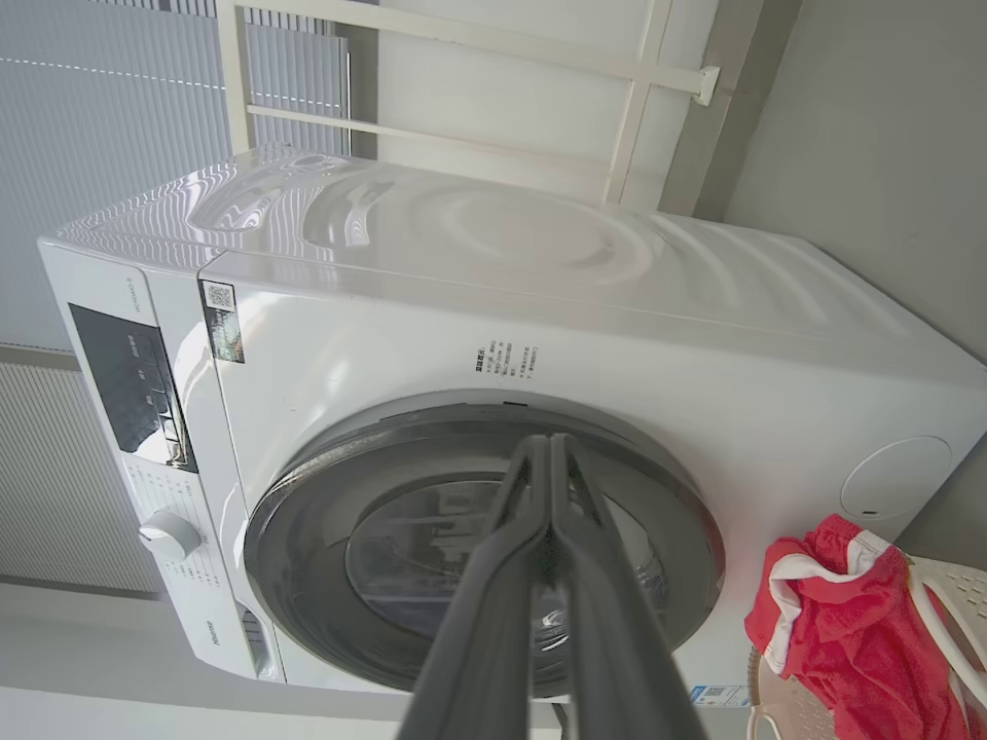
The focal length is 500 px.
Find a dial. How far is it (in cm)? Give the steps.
Location: (170, 535)
Edges: (152, 515), (186, 557)
Span in the image = √((186 - 152)² + (557 - 515)²) = 54 px
Real span ≈ 5.6 cm
Depth = focal length × real span / span in the image = 500 × 5.6 / 54 = 51.9 cm
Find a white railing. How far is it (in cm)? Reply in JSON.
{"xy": [637, 72], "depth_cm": 111.7}
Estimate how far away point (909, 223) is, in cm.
64.9
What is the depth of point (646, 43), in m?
1.08
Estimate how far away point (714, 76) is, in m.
1.11
